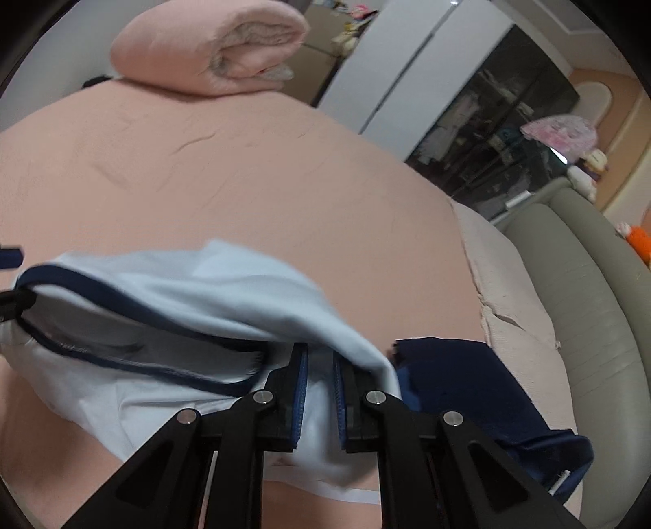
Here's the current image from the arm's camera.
<question>How far away from the viewer does the surface at 329,211 sit?</question>
<answer>47.5 cm</answer>
<question>Along the viewing direction, how far away is the surface at 458,265?</question>
<answer>62.7 cm</answer>
<question>I want to know how far the surface at 317,198 is from the camera.</question>
<answer>48.3 cm</answer>
